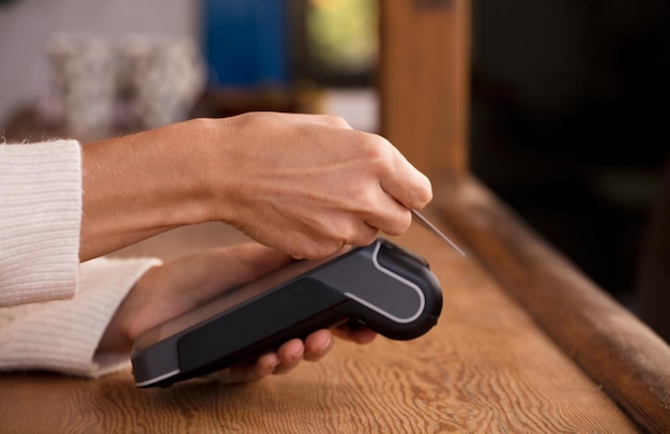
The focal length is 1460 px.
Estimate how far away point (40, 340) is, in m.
0.861
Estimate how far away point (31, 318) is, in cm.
87.9
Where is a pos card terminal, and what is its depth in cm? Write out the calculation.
Position in the image: (293, 311)
Endpoints: (131, 358), (432, 274)
Apparent span = √((432 − 131)² + (358 − 274)²) = 313 px
Real span ≈ 16.8 cm
Distance from the camera = focal length × real span ÷ apparent span = 1460 × 16.8 ÷ 313 = 78.4 cm
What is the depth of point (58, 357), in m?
0.853
